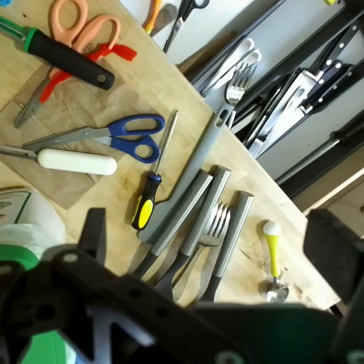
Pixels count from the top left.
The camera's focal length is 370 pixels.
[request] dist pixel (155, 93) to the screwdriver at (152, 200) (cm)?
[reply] Somewhere around 16.1 centimeters.
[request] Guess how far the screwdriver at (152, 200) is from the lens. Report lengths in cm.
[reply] Roughly 56.8 centimeters from the viewpoint.
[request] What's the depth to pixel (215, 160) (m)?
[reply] It's 0.578 meters away.
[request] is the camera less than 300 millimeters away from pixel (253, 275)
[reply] No.
